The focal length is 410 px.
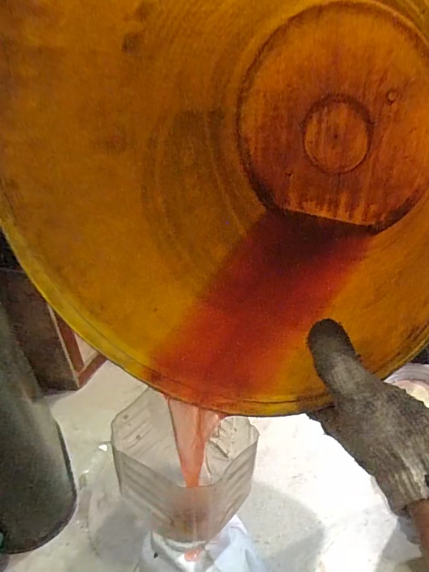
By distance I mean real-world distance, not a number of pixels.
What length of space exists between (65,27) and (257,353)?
0.26m

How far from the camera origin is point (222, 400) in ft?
0.99

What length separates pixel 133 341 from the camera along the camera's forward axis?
0.35 m

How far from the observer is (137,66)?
386mm

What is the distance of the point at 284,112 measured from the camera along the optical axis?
553 millimetres

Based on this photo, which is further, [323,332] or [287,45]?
[287,45]

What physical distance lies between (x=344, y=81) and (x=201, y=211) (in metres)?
0.23

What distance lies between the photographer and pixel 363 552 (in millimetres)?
546

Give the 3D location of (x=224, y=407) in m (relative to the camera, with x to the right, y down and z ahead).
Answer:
(0.011, 0.093, 0.297)

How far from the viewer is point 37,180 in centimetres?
33.9

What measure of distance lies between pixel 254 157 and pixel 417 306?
0.40 metres

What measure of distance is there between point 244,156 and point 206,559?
1.595 ft

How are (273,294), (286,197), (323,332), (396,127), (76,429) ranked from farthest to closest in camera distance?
(76,429) → (286,197) → (396,127) → (273,294) → (323,332)

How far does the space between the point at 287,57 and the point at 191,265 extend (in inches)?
11.25

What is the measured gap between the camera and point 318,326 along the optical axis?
255 millimetres

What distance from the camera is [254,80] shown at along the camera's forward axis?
552mm

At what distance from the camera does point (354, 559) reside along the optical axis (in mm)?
541

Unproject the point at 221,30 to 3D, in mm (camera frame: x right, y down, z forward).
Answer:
(17, -243, 443)

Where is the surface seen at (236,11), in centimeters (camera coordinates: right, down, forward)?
(3.0, -24.9, 42.3)

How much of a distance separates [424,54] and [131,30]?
0.30 meters

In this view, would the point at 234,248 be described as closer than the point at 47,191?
No

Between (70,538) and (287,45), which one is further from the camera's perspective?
(70,538)

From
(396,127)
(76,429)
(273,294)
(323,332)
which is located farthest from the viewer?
(76,429)
